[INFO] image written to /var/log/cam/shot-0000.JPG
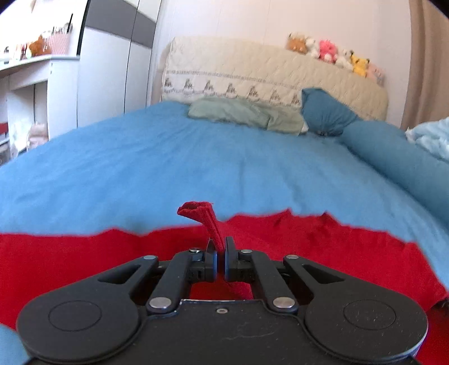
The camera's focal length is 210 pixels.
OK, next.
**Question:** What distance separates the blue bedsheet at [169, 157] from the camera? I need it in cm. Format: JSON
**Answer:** {"result_cm": 45.8}

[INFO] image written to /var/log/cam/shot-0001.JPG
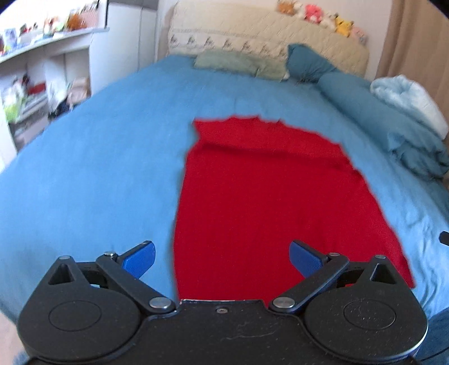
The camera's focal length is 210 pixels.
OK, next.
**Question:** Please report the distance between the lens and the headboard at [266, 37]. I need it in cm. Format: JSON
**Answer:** {"result_cm": 131.9}

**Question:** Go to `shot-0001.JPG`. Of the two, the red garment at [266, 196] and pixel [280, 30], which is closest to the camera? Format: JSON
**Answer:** {"result": "red garment at [266, 196]"}

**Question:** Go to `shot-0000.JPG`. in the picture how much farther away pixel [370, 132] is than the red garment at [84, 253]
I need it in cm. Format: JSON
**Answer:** {"result_cm": 57.3}

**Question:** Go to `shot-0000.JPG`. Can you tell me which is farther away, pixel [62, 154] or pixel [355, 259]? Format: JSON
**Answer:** {"result": "pixel [62, 154]"}

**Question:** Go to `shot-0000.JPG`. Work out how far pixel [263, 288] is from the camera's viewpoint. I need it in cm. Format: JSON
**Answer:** {"result_cm": 6.9}

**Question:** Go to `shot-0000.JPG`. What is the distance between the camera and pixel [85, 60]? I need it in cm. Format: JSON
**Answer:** {"result_cm": 63.8}

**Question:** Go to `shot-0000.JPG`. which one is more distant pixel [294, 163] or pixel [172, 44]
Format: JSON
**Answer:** {"result": "pixel [172, 44]"}

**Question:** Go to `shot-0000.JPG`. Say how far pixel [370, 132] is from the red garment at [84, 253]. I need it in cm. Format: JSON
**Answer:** {"result_cm": 108.0}

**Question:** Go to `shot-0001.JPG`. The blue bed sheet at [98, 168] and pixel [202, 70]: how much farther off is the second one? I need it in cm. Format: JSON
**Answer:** {"result_cm": 75.1}

